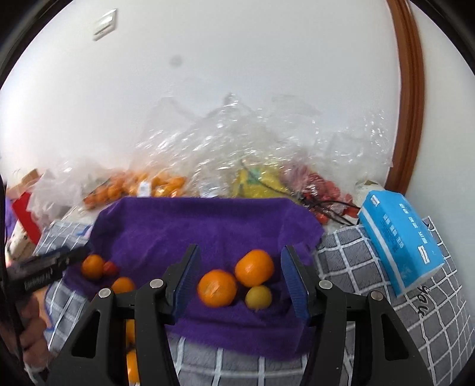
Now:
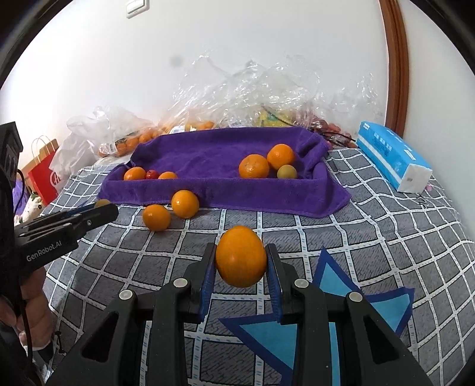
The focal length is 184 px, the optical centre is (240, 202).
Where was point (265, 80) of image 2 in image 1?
[244, 129]
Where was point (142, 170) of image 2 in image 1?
[100, 260]
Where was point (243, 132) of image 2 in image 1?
[216, 205]
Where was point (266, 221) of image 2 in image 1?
[226, 363]
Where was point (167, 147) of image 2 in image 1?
[131, 216]
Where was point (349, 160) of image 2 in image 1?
[346, 249]
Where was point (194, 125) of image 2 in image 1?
[162, 183]
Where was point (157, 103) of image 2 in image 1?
[126, 146]
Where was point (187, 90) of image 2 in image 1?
[152, 137]
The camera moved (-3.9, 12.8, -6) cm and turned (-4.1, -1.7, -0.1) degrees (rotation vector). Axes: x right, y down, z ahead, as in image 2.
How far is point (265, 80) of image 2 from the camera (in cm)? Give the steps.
Same point in image 1: (244, 129)
Lens distortion: too large to triangulate
Estimated depth ≈ 34.1 cm
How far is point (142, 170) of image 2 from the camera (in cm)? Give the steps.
Same point in image 1: (100, 260)
Lens distortion: too large to triangulate
Estimated depth ≈ 27.6 cm
